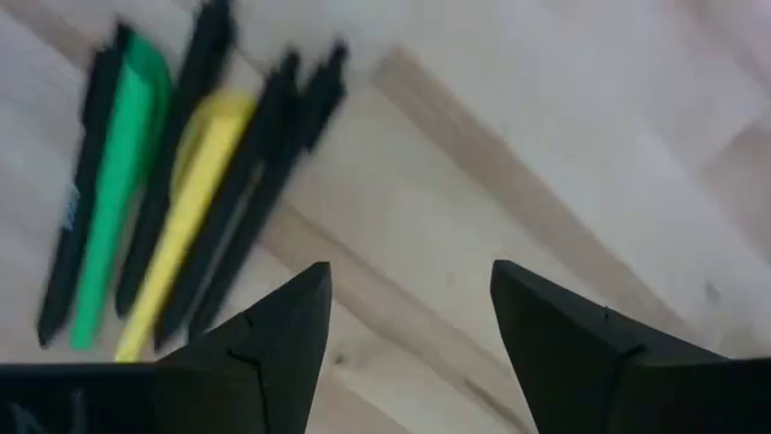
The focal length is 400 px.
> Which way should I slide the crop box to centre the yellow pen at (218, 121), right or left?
left
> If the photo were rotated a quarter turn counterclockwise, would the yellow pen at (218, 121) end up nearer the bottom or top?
bottom
